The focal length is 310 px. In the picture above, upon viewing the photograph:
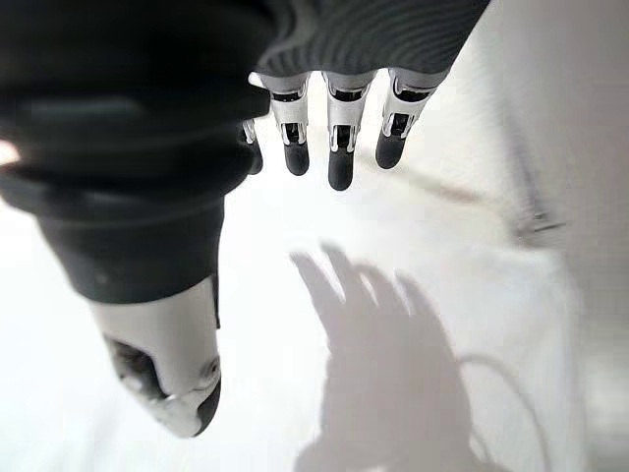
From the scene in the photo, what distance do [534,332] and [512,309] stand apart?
24 millimetres

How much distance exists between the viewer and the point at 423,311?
0.919ft

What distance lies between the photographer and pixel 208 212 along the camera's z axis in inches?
2.55

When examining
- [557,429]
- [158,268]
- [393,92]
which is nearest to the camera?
[158,268]

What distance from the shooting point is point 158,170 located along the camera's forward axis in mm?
54

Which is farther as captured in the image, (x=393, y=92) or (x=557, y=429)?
(x=557, y=429)

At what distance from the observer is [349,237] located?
30.4cm

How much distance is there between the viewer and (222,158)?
61 millimetres

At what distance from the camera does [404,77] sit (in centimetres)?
11.3

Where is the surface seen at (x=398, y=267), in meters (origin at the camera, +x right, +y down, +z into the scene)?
(0.093, 0.016, 0.292)

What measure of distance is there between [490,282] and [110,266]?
0.992 feet

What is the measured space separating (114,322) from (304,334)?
0.228 m

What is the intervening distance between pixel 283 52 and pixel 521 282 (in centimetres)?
29.3

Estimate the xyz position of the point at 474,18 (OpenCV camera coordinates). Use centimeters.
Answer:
(4.3, -5.7, 7.6)

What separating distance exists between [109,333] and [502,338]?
29.6 centimetres

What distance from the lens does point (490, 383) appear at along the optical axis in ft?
0.851

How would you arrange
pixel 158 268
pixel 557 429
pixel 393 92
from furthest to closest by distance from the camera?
1. pixel 557 429
2. pixel 393 92
3. pixel 158 268

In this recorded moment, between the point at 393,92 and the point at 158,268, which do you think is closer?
the point at 158,268

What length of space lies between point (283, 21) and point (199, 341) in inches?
3.13

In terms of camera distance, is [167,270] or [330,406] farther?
[330,406]

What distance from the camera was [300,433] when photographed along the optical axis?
0.265 m

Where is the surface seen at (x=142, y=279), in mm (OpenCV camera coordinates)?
(-33, 6, 64)

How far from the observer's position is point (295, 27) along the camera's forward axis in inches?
2.55
